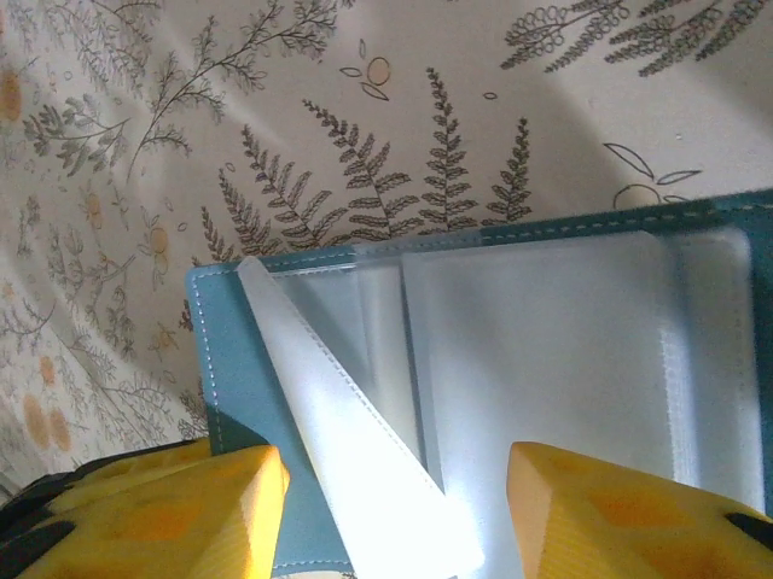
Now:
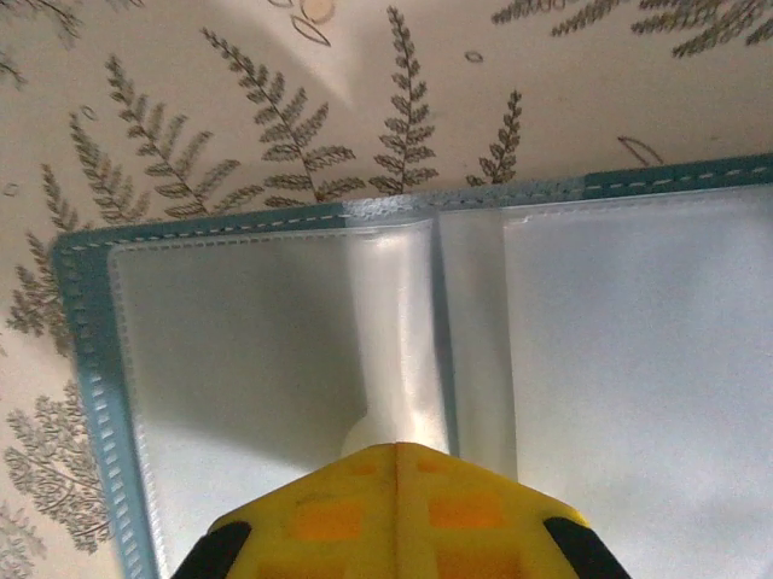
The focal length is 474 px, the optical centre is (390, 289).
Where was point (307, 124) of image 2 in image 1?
[376, 159]
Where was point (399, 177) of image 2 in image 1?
[443, 192]
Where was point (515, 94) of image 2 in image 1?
[522, 119]
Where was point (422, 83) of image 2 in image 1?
[454, 120]
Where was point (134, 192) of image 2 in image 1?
[260, 220]
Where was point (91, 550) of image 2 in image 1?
hidden
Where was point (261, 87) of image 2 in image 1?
[343, 135]
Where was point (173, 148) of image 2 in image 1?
[285, 186]
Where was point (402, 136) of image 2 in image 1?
[443, 161]
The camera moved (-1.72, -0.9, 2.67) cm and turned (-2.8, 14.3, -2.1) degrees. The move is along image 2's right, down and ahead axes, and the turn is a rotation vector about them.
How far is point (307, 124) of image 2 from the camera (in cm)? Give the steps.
In image 1: (376, 159)
Lens distortion: small
With the camera's turn undone = (376, 159) rotated by (2.8, -14.3, 2.1) degrees = (259, 125)
Shift in x = 259 - 307 = -48 px
Pixels from centre = 259 - 390 = -131 px
Depth = (focal length * move right - pixels from centre * move ahead) / shift = (474 * (-1.72) - (-131) * 2.67) / (-48) = (-815.28 - (-349.77)) / (-48) = -465.51 / (-48) = 9.7 cm
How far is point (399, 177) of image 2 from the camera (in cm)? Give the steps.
In image 1: (443, 192)
Lens distortion: small
With the camera's turn undone = (443, 192) rotated by (2.8, -14.3, 2.1) degrees = (328, 167)
Shift in x = 328 - 399 = -71 px
Pixels from centre = 328 - 390 = -62 px
Depth = (focal length * move right - pixels from centre * move ahead) / shift = (474 * (-1.72) - (-62) * 2.67) / (-71) = (-815.28 - (-165.54)) / (-71) = -649.74 / (-71) = 9.2 cm
